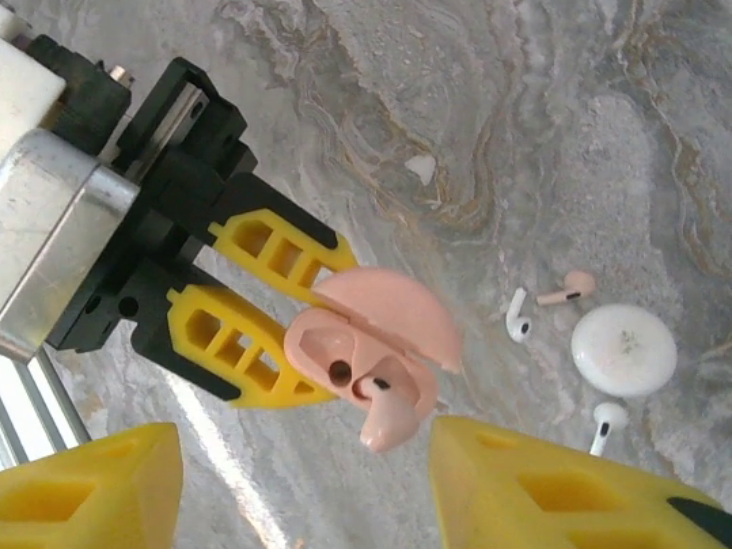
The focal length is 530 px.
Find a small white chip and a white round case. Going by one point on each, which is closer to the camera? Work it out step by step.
Small white chip: at (420, 167), depth ≈ 35.3 cm
White round case: at (622, 349), depth ≈ 27.4 cm
Compare the depths: 27.4 < 35.3
Answer: white round case
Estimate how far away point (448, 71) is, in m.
0.367
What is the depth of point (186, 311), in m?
0.159
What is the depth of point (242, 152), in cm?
20.4
